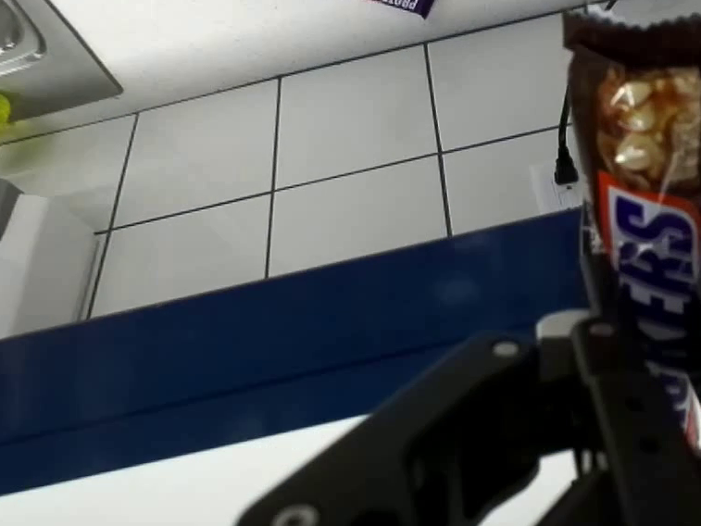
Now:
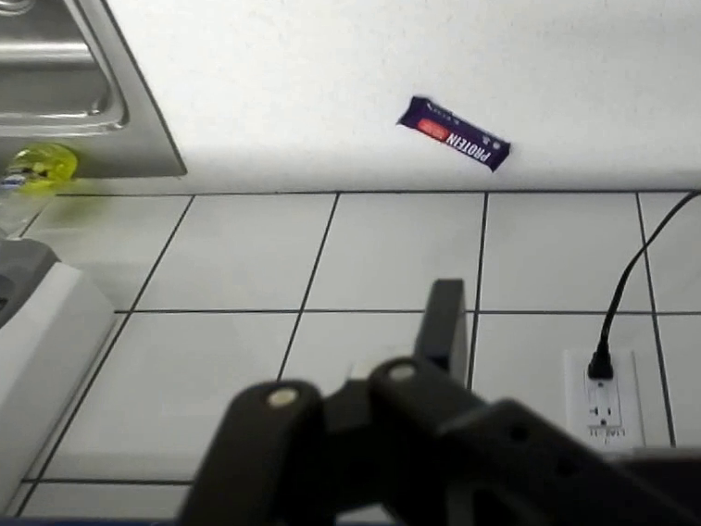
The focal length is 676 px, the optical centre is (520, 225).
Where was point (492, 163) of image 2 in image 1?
[422, 10]
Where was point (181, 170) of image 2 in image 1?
[116, 89]
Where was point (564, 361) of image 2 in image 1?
[531, 175]
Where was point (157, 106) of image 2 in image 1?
[70, 25]
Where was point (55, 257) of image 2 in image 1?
[17, 190]
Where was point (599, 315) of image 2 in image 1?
[554, 129]
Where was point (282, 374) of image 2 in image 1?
[270, 250]
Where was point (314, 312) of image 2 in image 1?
[285, 189]
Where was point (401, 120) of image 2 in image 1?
out of view
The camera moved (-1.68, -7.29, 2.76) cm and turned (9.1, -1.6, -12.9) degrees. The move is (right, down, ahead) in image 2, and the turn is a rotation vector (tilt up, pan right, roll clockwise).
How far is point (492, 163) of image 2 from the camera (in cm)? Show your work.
Match in image 1: (422, 10)
Lens distortion: small
With the camera's turn undone = (422, 10) rotated by (-9.1, 1.6, 12.9) degrees = (481, 110)
Shift in y = 110 - 163 = -53 px
Pixels from centre = 110 - 225 = -115 px
Depth = (focal length × move down - pixels from centre × move ahead) / shift = (676 × (-7.29) - (-115) × 2.76) / (-53) = (-4928.04 - (-317.4)) / (-53) = -4610.64 / (-53) = 87.0 cm
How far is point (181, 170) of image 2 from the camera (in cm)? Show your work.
Match in image 1: (116, 89)
Lens distortion: small
With the camera's turn undone = (116, 89) rotated by (-9.1, 1.6, 12.9) degrees = (179, 118)
Shift in y = 118 - 170 = -52 px
Pixels from centre = 118 - 225 = -107 px
Depth = (focal length × move down - pixels from centre × move ahead) / shift = (676 × (-7.29) - (-107) × 2.76) / (-52) = (-4928.04 - (-295.32)) / (-52) = -4632.72 / (-52) = 89.1 cm
